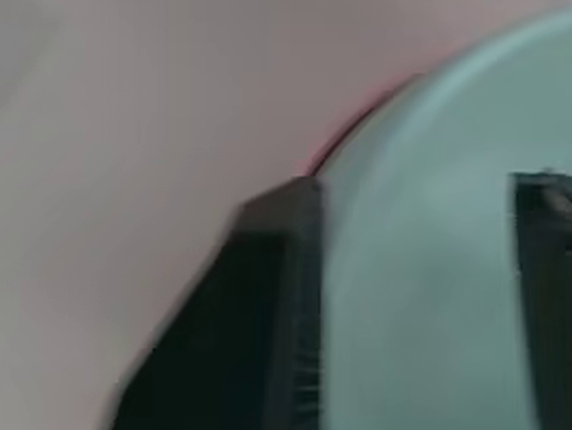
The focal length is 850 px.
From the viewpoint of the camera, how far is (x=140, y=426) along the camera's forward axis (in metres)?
0.066

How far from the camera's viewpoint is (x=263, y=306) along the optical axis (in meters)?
0.071

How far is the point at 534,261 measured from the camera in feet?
0.301

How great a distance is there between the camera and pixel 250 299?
0.072 metres

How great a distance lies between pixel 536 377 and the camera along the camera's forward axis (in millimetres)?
95
